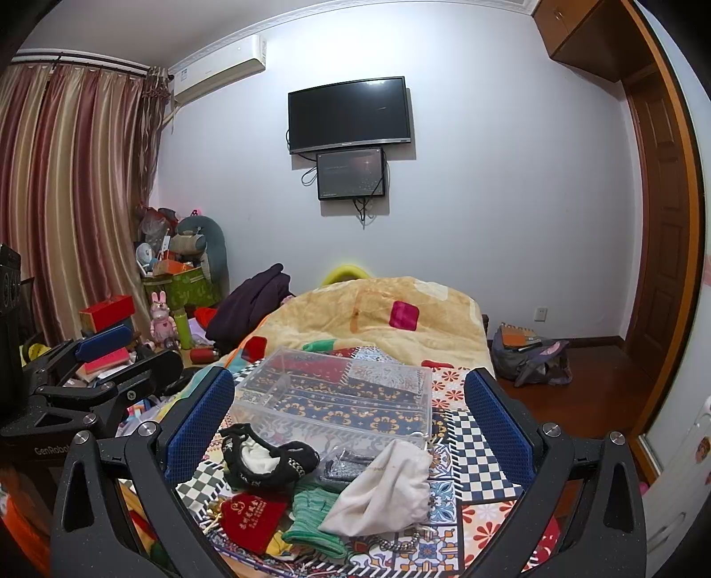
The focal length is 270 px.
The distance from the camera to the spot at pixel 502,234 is 141.1 cm.
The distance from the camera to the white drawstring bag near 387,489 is 20.2 cm.
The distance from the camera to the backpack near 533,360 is 114.2 cm.
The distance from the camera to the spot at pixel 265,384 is 40.3 cm.
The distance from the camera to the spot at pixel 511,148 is 123.8 cm.
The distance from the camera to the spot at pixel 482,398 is 9.3 cm.
